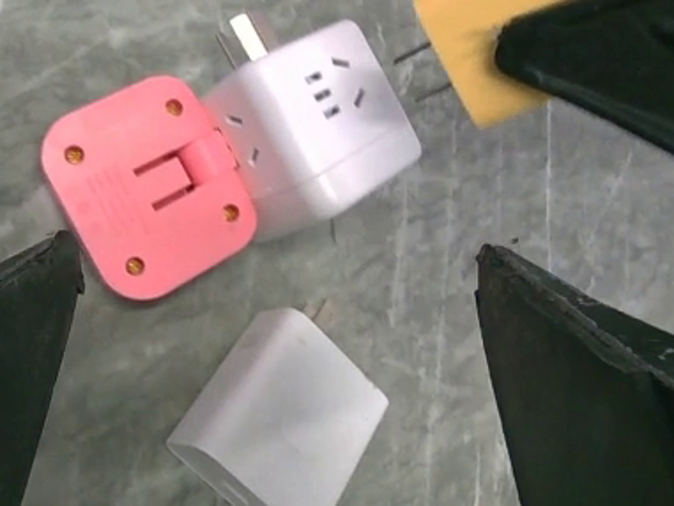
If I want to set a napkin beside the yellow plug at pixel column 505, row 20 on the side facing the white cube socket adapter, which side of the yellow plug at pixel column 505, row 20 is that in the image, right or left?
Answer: left
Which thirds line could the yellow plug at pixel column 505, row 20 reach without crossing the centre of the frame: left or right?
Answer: right
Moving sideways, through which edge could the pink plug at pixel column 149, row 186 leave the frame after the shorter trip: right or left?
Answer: left
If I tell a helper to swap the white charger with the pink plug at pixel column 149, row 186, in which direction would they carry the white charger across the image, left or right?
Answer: left
